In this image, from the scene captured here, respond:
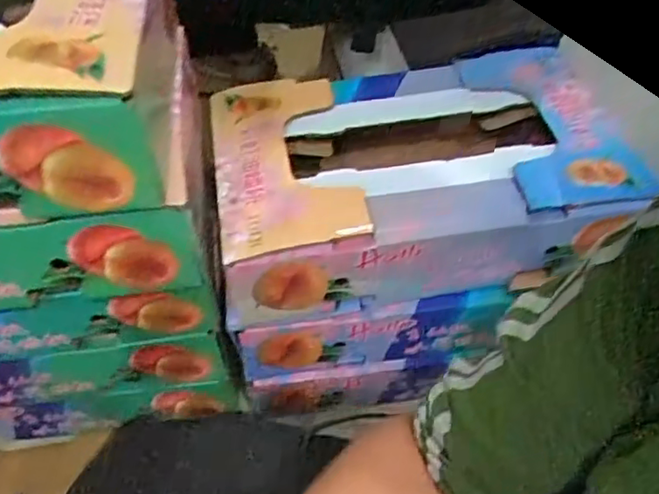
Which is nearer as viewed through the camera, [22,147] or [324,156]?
[22,147]

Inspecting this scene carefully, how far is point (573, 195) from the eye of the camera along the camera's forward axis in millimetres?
573

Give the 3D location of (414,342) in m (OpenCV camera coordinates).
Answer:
(0.090, 0.101, 0.680)

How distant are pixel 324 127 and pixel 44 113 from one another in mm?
338

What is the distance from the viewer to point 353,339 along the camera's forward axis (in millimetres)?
662

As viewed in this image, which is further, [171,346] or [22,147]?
[171,346]

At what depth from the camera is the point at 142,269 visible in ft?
1.648

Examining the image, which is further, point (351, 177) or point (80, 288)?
point (351, 177)

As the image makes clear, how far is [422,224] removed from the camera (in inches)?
22.51

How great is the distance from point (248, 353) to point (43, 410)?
0.798 feet

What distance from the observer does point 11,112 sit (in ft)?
1.235

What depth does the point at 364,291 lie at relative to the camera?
23.81 inches

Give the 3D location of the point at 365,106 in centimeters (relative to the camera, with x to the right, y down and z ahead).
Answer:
(3.9, -15.3, 69.7)

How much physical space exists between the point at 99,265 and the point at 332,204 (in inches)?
8.11

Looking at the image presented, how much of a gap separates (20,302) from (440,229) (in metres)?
0.355

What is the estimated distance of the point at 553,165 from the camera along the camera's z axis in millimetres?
593

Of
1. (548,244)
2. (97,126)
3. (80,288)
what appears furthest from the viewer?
(548,244)

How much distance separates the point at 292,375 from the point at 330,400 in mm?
75

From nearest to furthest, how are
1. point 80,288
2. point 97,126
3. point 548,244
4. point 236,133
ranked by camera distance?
point 97,126 → point 80,288 → point 548,244 → point 236,133

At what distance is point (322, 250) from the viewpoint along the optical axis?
557 millimetres

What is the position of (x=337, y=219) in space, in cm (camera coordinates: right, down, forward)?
(0.7, -2.5, 57.2)

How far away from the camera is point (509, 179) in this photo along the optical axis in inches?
23.58

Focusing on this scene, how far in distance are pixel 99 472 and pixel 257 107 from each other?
1.299ft
